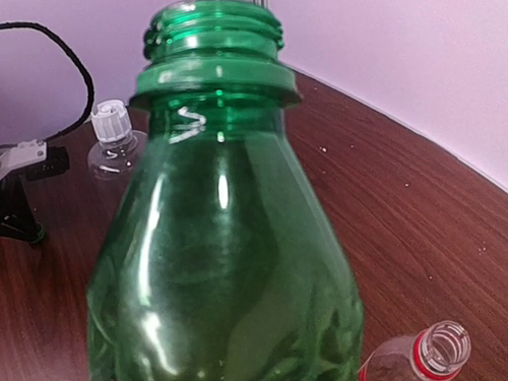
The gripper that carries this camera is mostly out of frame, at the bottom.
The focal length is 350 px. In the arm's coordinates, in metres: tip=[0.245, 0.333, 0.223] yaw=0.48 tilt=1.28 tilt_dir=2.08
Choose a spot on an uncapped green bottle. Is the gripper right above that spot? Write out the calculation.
Uncapped green bottle: at (217, 287)
Spot straight below the gripper: (212, 376)
Gap right in the image ~ 0.007 m
Gap up in the image ~ -0.004 m
Image right, in the arm's axes = (cos(yaw), sin(yaw)) = (cos(0.48), sin(0.48)) = (0.887, 0.462)
Image up, in the arm's axes = (-sin(yaw), cos(yaw)) = (-0.462, 0.887)
Move = gap right * image right + gap up * image up = 0.007 * (0.887, 0.462) + (-0.004) * (-0.462, 0.887) = (0.008, 0.000) m
Target = tip + move = (0.245, 0.333) + (0.008, 0.000) = (0.253, 0.333) m
Distance to move = sqrt(0.008**2 + 0.000**2) = 0.008 m
Lined up (within 0.02 m)? 0.008 < 0.02, so yes
